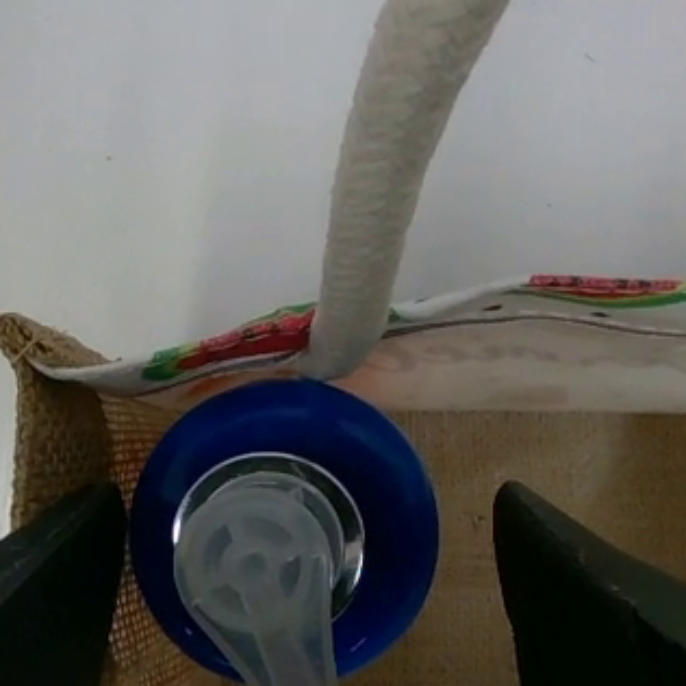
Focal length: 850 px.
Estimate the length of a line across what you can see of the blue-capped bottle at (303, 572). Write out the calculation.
True size ≈ 5.1 cm
Edges: (203, 666), (420, 463)
Apparent size = √((420 - 203)² + (666 - 463)²) = 297 px
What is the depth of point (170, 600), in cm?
14.5
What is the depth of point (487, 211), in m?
0.287
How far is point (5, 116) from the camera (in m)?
0.301
